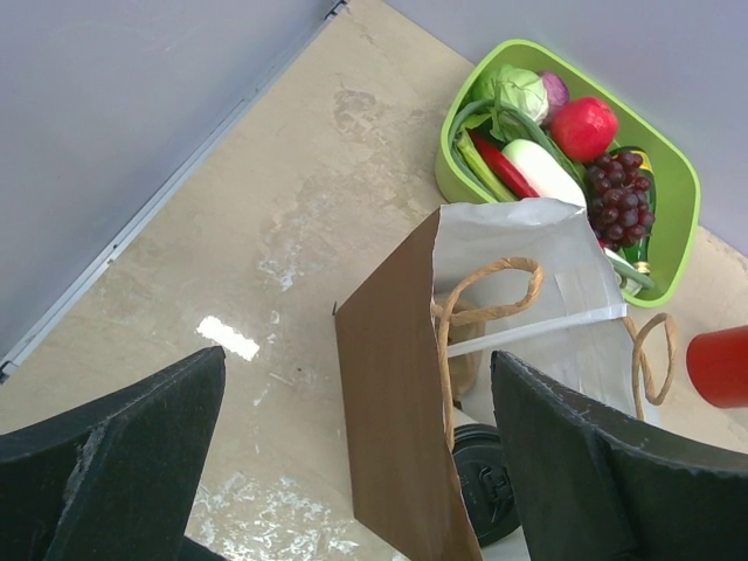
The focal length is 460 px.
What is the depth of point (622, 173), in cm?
56.2
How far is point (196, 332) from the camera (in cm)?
45.5
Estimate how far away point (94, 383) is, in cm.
41.5
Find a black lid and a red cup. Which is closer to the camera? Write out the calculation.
Black lid: pixel (479, 452), depth ~ 31.4 cm
Red cup: pixel (715, 355), depth ~ 59.4 cm
Depths: 31.4 < 59.4
Closer: black lid
